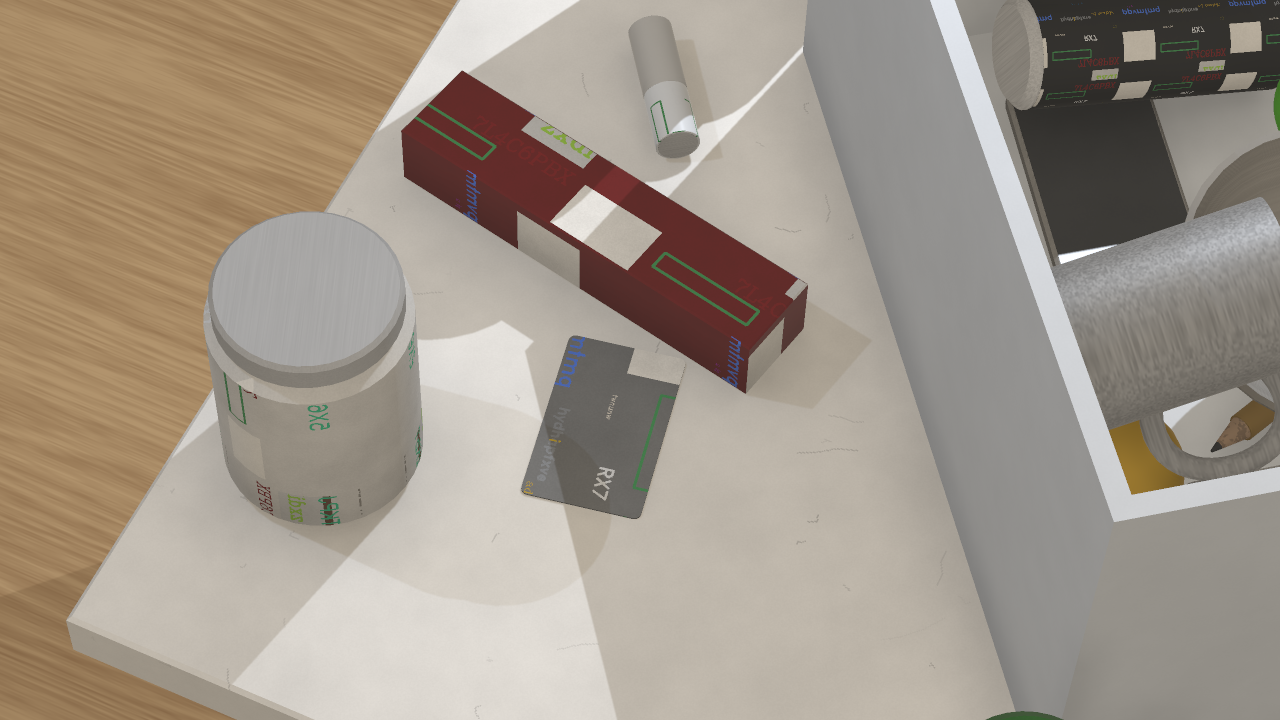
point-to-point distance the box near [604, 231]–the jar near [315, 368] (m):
0.2
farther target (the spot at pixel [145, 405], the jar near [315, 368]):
spot at pixel [145, 405]
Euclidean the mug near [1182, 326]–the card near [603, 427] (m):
0.3
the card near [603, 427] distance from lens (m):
1.5
